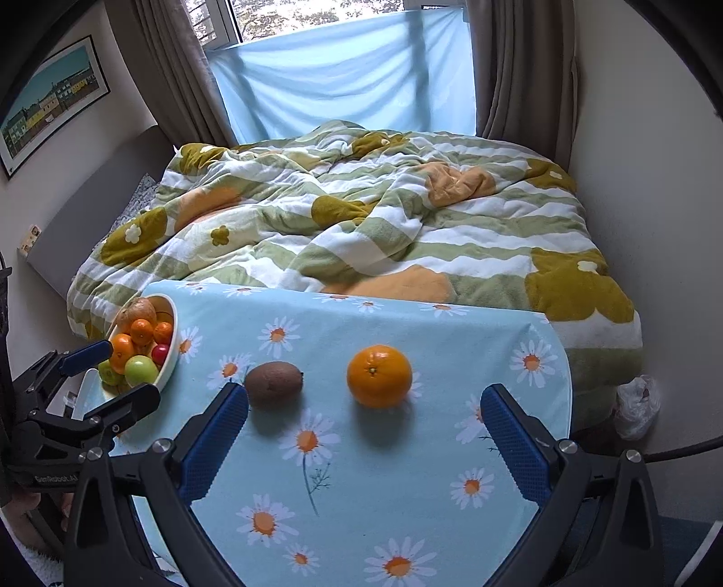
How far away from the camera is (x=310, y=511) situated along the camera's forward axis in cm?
20.7

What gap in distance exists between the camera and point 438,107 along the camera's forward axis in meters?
1.050

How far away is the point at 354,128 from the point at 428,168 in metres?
0.577

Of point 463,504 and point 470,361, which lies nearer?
point 463,504

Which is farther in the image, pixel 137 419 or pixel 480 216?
pixel 480 216

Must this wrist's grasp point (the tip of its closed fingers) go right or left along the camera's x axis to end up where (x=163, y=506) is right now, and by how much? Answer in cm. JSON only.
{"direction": "left", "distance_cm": 4.8}

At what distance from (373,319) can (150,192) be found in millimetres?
1456

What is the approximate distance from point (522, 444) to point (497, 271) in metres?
0.472

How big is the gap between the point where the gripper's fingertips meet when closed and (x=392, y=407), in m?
0.143

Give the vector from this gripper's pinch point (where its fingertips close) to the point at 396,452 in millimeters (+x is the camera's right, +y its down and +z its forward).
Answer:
(31, 96, 102)

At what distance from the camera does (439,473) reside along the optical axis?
0.698 ft

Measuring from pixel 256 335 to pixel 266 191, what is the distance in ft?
2.269

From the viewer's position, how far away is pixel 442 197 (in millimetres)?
682

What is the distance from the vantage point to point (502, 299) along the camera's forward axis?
44.8 centimetres

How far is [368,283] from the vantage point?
0.554 meters

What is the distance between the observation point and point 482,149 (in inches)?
33.35

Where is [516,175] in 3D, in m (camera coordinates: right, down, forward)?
(0.486, -0.418, 0.703)

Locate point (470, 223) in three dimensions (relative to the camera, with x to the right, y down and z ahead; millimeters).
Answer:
(276, -216, 647)

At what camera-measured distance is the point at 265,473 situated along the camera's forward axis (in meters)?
0.233

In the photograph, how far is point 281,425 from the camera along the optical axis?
10.29 inches

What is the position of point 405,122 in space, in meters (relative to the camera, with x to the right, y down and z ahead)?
(0.219, -0.932, 1.153)

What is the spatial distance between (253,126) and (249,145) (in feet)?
0.881

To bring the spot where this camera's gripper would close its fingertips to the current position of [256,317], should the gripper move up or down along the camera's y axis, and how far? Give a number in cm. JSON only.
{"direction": "up", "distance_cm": 2.5}

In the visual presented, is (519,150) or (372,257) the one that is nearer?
(372,257)

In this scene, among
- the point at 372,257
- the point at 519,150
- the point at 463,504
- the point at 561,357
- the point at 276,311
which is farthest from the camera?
the point at 519,150

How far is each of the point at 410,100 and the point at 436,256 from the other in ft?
3.320

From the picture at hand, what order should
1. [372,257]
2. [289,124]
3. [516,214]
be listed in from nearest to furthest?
[372,257] < [516,214] < [289,124]
